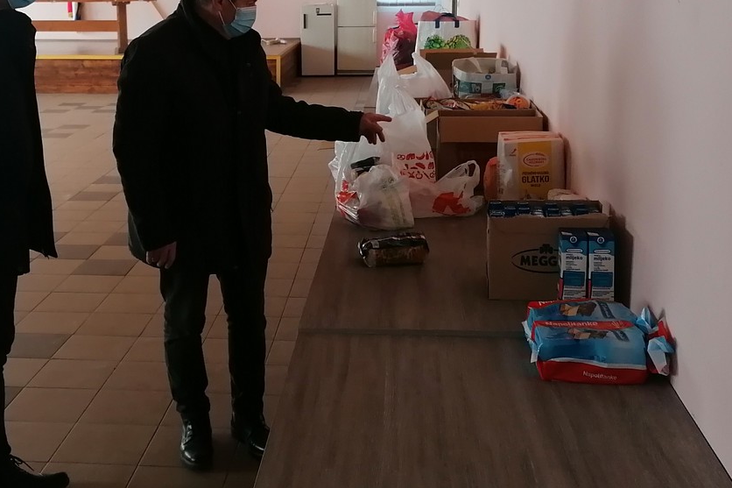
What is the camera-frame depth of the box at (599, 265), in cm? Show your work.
Edges: (601, 229), (601, 300)
True size across the view ~ 19.2 cm
Apparent size = 300 - 229 = 71 px
Focal length ~ 1090 px
Distance from the camera = focal length * true size / apparent size = 1090 * 19.2 / 71 = 294.8 cm
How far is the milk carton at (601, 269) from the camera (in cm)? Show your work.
Edges: (601, 229), (602, 300)
True size across the view ~ 19.3 cm
Apparent size = sqrt((602 - 601)**2 + (300 - 229)**2) = 71 px
Distance from the camera = focal length * true size / apparent size = 1090 * 19.3 / 71 = 296.3 cm
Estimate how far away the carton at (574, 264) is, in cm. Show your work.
Edges: (572, 229), (572, 299)
True size across the view ~ 17.9 cm
Apparent size = 299 - 229 = 70 px
Distance from the camera = focal length * true size / apparent size = 1090 * 17.9 / 70 = 278.7 cm
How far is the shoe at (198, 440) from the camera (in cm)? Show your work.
Edges: (197, 419), (196, 471)
True size across the view ~ 17.4 cm
Apparent size = sqrt((197 - 196)**2 + (471 - 419)**2) = 52 px
Distance from the camera = focal length * true size / apparent size = 1090 * 17.4 / 52 = 364.7 cm
